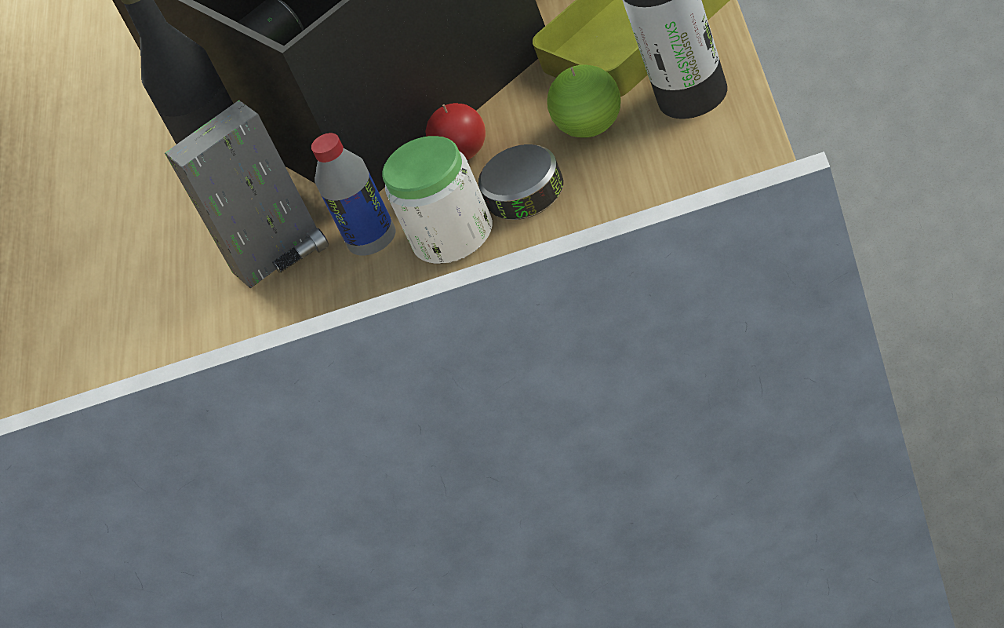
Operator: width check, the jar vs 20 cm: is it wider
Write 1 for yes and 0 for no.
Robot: 0
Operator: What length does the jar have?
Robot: 13 cm
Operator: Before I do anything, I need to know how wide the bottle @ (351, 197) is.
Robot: 5 cm
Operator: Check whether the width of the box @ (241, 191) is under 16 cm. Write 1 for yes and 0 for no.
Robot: 1
